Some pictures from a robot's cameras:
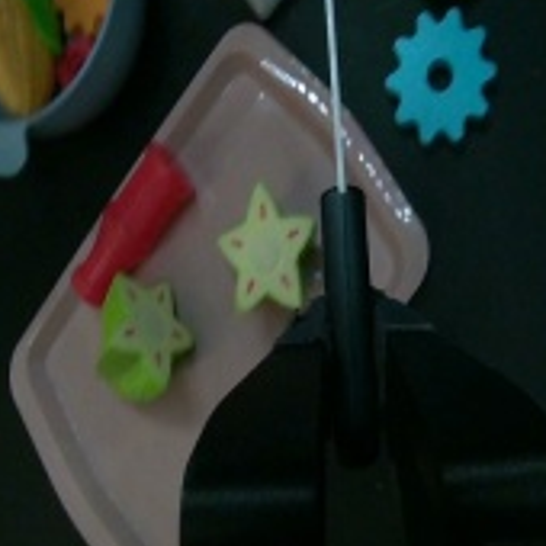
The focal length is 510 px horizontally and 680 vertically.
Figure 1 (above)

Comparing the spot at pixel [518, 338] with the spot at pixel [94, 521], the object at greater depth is the spot at pixel [94, 521].
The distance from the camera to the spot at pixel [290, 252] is nine inches.
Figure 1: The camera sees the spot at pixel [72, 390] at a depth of twelve inches.
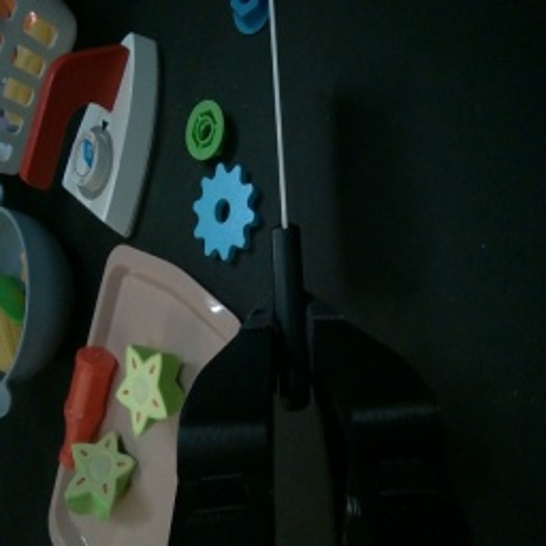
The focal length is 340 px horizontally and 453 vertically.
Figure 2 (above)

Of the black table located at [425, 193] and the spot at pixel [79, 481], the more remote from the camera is the spot at pixel [79, 481].
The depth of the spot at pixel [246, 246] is nine inches.
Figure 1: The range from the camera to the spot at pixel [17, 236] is thirteen inches.
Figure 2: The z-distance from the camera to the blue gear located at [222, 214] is nine inches.
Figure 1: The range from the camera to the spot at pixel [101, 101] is eleven inches.
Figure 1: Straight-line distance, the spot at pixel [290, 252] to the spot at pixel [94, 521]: six inches.
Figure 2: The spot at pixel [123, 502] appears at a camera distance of ten inches.
